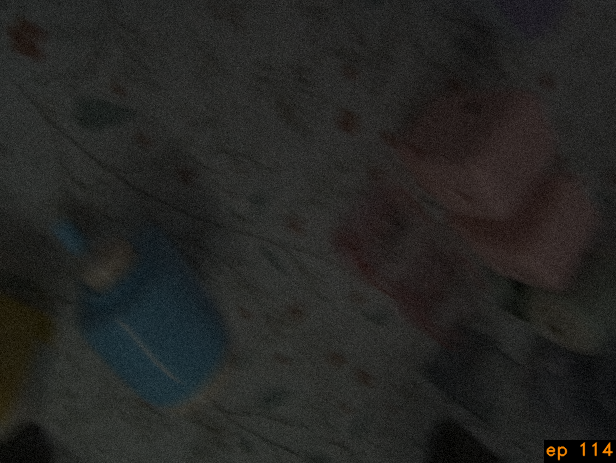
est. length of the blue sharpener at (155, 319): 0.09m
